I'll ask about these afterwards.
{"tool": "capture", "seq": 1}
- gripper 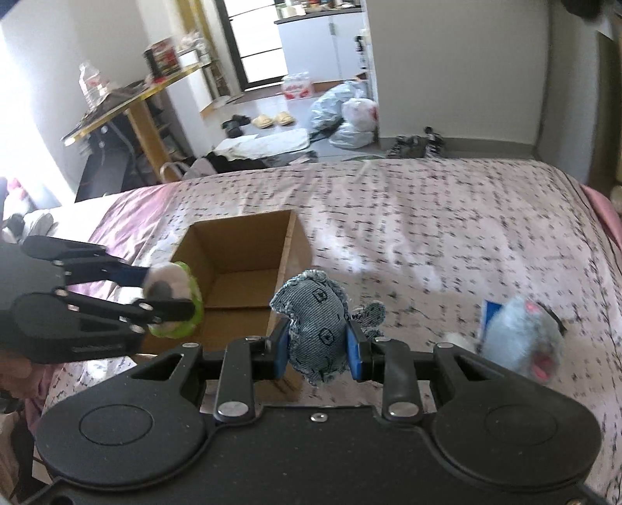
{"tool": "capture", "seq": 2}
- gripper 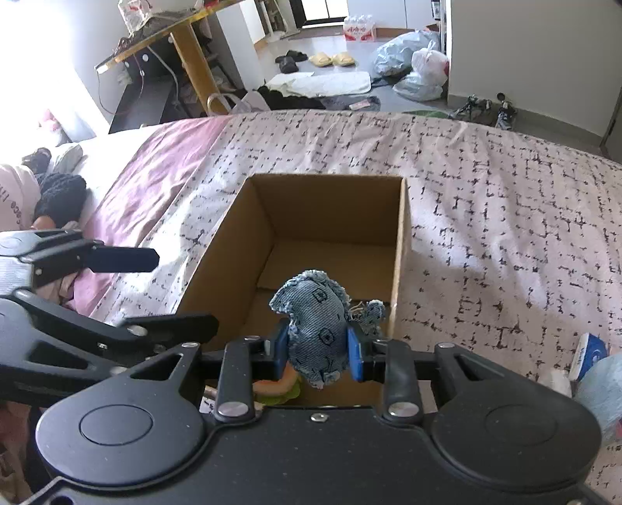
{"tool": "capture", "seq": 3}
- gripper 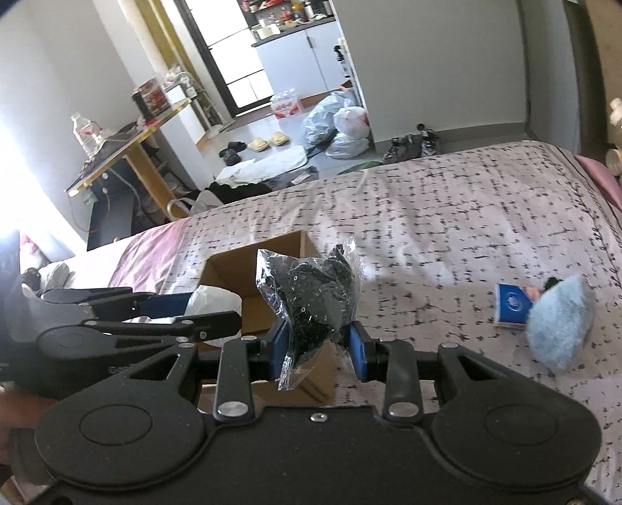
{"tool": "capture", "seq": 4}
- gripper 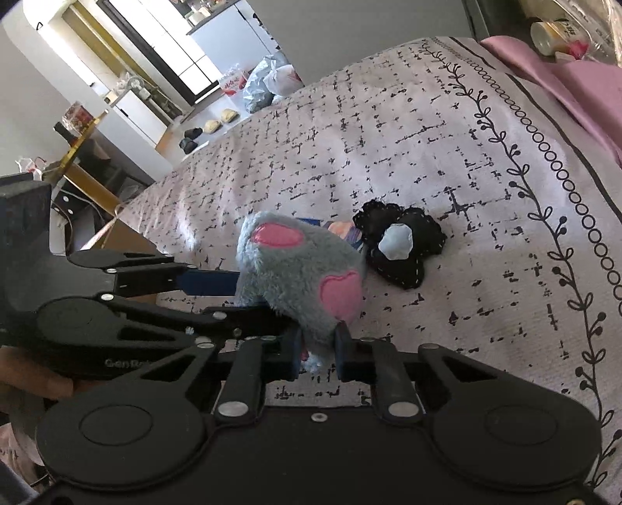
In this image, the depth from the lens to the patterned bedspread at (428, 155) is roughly 0.231 m.
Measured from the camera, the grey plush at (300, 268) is 0.137 m away.
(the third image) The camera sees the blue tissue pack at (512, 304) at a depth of 0.276 m.
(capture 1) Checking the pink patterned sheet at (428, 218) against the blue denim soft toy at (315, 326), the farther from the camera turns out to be the pink patterned sheet.
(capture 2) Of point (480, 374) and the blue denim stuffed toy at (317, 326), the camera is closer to point (480, 374).
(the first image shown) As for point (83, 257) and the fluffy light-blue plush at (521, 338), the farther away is the fluffy light-blue plush at (521, 338).
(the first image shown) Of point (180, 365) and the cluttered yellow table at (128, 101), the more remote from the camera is the cluttered yellow table at (128, 101).
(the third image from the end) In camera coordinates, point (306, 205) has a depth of 0.293 m.
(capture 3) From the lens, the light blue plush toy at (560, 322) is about 0.201 m away.
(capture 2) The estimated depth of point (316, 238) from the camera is 0.328 m.
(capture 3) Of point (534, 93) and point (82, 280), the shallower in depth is point (82, 280).
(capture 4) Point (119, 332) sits 0.099 m from the camera.
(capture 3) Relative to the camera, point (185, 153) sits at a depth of 1.642 m.
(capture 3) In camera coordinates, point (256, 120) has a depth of 2.666 m.
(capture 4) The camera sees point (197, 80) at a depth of 2.577 m.
